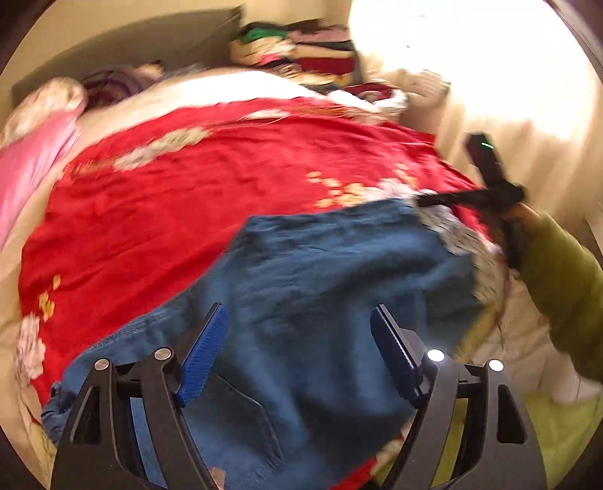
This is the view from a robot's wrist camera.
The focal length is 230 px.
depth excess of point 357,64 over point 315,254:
122.9 cm
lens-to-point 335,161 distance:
38.3 cm
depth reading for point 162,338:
14.5 cm
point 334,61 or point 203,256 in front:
Point 203,256
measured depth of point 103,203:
23.0 cm
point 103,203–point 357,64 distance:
200.1 cm
